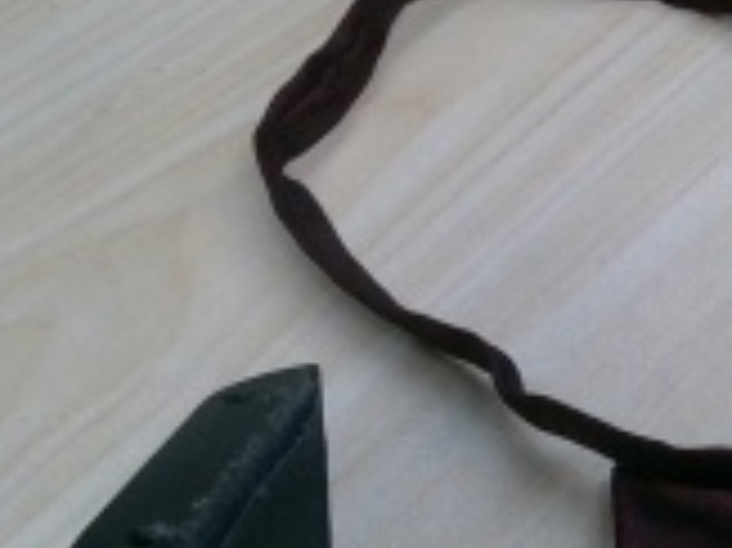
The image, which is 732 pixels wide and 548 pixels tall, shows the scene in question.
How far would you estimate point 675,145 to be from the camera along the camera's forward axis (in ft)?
0.596

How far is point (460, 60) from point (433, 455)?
86mm

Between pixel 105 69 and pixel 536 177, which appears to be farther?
pixel 105 69

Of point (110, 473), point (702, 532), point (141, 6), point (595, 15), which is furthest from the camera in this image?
point (141, 6)

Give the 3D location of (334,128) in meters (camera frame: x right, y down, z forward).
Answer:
(-0.005, -0.028, 0.198)

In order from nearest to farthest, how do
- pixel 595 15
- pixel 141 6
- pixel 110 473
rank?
pixel 110 473, pixel 595 15, pixel 141 6

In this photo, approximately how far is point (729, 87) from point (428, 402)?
8.8cm

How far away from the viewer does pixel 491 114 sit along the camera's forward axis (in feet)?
0.634

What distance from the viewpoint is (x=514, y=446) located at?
0.155m

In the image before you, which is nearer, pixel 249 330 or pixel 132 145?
pixel 249 330

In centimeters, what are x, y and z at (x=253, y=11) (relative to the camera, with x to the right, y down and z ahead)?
(-2.2, -5.5, 21.9)

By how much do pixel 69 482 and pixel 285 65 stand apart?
0.093 m

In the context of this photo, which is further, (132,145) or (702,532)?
(132,145)

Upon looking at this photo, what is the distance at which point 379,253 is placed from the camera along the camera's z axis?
0.180m

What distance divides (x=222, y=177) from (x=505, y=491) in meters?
0.084

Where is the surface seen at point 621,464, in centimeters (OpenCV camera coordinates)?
(3.9, 2.9, 14.2)

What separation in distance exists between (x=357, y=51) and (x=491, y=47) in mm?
27

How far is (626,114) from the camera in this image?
0.616 ft

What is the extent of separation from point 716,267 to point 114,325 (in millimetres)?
107

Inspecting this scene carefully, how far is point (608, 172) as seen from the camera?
18.1 cm

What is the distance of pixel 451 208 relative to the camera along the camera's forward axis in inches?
7.20

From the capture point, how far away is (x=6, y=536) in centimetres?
16.3

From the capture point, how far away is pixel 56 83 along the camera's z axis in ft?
0.711
